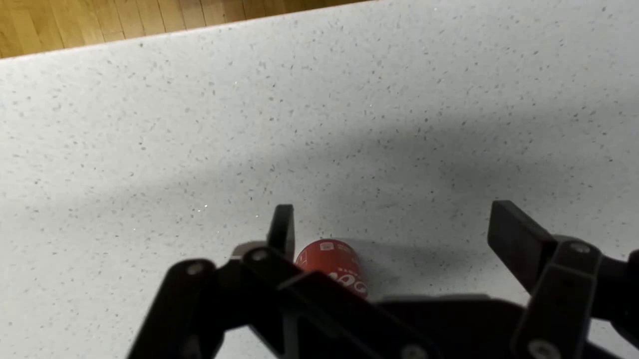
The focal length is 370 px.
| range to the point at <102, 121> | 10 in |
| line length the point at <27, 337> to the point at <336, 67> | 13 in |
| nearest pick (the point at <336, 67>, the point at <27, 337>) | The point at <336, 67> |
| Distance (the point at <102, 121>, the point at <605, 213>) | 16 in |
| the point at <124, 230> depth (from camera) | 11 in |
| far object the point at <605, 213> vs the point at <399, 80> | The point at <605, 213> |
| the point at <328, 175> camera range | 11 in |
| measured distance the point at <399, 80> to the point at <328, 175> | 3 in |
